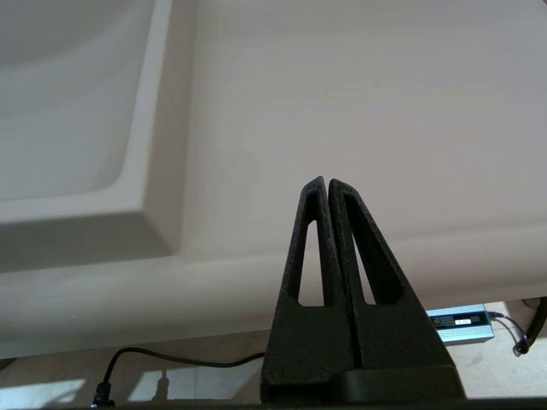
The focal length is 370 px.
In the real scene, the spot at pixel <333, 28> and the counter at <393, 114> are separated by 13.3 centimeters, point to point.
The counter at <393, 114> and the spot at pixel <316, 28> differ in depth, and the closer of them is the counter at <393, 114>.
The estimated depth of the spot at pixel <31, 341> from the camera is 23.9 centimeters.
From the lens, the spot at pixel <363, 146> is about 28.2 centimeters away.
